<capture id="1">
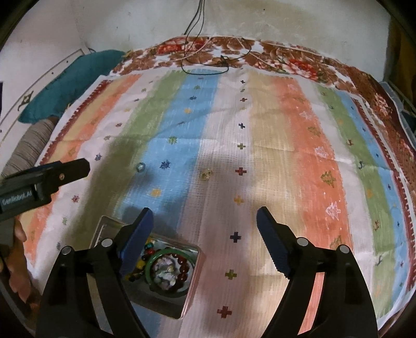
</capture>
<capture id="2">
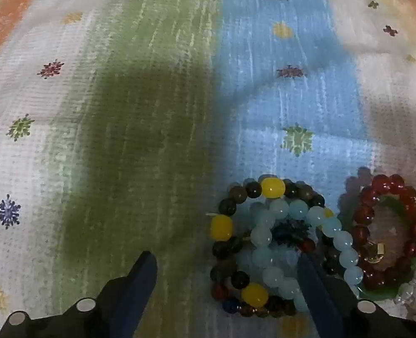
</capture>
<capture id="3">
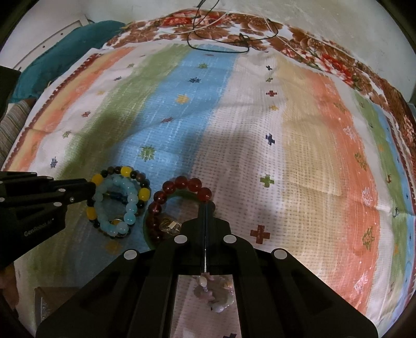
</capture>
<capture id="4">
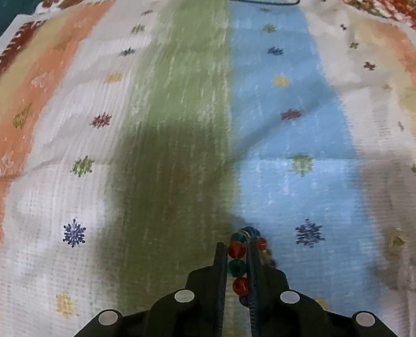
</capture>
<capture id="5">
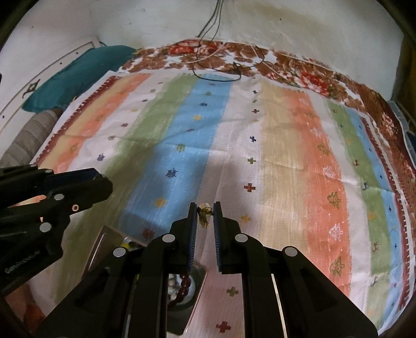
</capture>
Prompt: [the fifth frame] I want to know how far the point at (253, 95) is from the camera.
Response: 17.3 inches

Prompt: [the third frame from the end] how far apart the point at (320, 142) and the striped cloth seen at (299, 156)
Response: 2.4 inches

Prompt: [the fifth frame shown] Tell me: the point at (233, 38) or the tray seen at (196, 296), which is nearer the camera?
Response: the tray seen at (196, 296)

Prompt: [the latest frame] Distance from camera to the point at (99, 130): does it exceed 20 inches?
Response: no

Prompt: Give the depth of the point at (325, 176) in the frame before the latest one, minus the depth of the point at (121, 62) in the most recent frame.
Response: -17.5 inches

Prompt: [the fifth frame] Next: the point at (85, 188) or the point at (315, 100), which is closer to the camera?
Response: the point at (85, 188)

